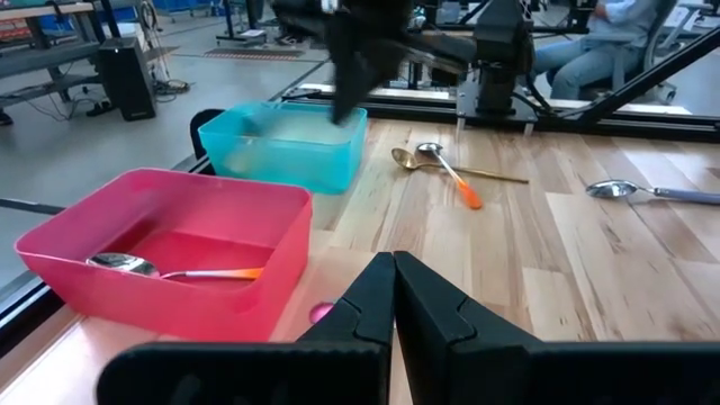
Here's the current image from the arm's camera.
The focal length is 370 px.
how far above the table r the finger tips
~15.0 cm
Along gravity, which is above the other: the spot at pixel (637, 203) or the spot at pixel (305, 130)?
The spot at pixel (305, 130)
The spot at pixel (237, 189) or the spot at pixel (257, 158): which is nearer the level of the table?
The spot at pixel (257, 158)
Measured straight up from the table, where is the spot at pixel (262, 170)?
~2.0 cm
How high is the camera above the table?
~22.6 cm
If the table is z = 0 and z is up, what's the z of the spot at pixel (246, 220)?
~2.8 cm
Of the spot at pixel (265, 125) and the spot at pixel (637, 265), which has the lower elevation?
The spot at pixel (637, 265)
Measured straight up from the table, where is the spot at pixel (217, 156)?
~3.2 cm
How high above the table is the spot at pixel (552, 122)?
~1.6 cm
